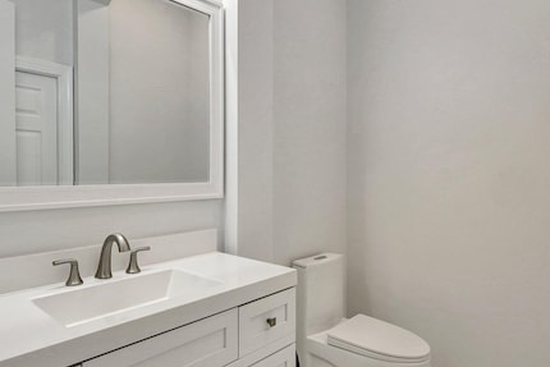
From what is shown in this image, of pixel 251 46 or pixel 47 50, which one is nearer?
pixel 47 50

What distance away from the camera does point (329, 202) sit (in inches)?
90.9

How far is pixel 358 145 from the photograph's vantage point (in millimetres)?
2377

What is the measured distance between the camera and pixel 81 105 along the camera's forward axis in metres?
1.27

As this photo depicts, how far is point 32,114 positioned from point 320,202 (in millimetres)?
1515

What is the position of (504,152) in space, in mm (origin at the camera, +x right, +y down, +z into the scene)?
(1105, -149, 1881)

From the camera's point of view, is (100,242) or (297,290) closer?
(100,242)

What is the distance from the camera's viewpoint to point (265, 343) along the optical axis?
1.26 meters

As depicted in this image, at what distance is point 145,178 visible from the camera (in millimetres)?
1449

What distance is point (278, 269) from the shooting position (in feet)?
4.52

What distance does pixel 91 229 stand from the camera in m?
1.30

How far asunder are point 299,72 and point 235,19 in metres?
0.55

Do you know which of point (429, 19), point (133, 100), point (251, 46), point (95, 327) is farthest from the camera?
point (429, 19)

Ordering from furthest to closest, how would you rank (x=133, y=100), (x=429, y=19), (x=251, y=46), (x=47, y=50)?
(x=429, y=19) → (x=251, y=46) → (x=133, y=100) → (x=47, y=50)

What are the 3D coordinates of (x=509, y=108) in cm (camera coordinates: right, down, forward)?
(112, -36, 186)

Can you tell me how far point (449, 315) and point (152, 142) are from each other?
1738mm

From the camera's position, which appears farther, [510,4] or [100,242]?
[510,4]

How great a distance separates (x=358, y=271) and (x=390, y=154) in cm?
75

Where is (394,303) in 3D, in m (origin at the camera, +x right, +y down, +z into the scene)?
(0.69, 0.70, 2.25)

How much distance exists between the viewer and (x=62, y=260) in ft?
3.93

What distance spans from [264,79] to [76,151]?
89 cm

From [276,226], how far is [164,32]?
1.04 m

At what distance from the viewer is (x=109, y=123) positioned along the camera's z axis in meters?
1.35
